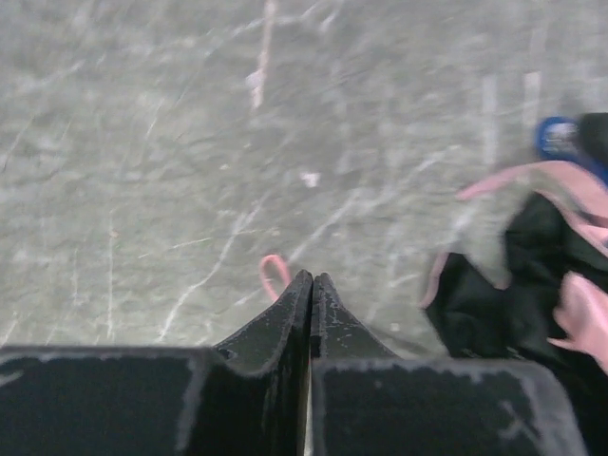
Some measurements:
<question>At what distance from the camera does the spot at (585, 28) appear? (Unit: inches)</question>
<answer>~13.1 inches</answer>
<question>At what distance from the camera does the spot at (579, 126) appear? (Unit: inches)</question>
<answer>~11.5 inches</answer>
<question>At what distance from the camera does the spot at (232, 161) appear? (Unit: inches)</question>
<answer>~11.9 inches</answer>
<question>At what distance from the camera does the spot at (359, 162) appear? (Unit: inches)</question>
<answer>~12.4 inches</answer>
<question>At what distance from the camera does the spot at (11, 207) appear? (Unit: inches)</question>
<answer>~11.3 inches</answer>
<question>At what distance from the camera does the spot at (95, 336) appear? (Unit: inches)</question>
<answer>~11.7 inches</answer>
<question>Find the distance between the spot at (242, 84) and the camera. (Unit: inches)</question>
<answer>~11.8 inches</answer>
